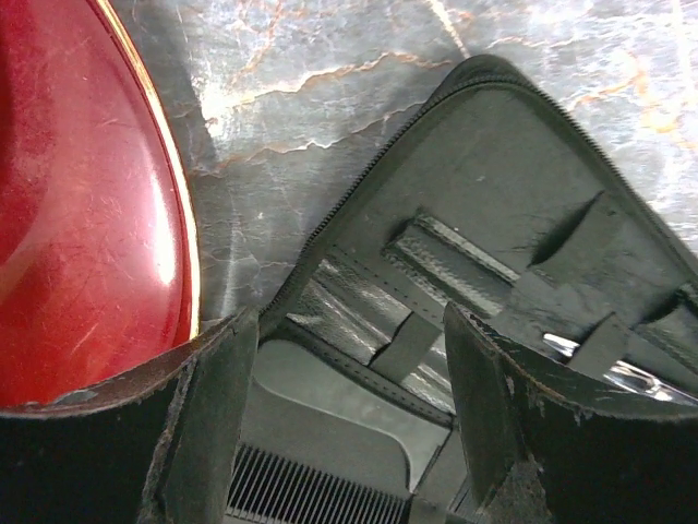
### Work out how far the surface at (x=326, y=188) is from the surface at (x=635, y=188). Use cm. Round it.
13 cm

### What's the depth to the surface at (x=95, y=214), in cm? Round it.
15 cm

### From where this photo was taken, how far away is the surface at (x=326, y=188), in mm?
163 mm

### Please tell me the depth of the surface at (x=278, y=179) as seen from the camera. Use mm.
159 mm

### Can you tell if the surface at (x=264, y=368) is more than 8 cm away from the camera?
yes

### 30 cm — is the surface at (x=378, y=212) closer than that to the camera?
yes

